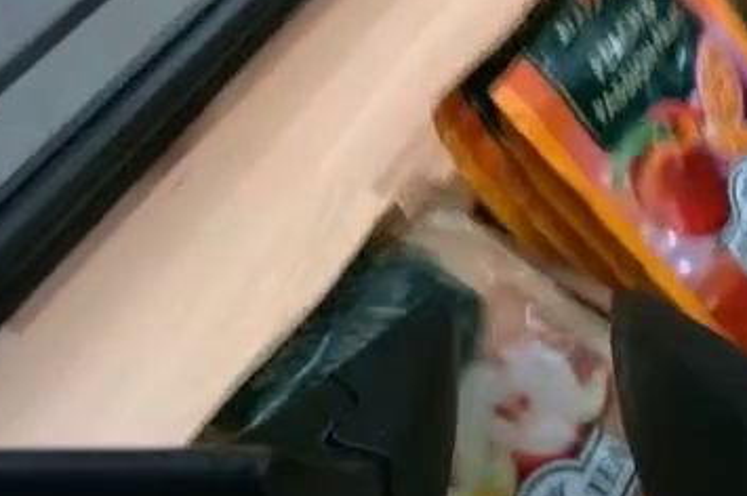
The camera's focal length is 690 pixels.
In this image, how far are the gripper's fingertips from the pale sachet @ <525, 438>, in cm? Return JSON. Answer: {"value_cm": 2.3}
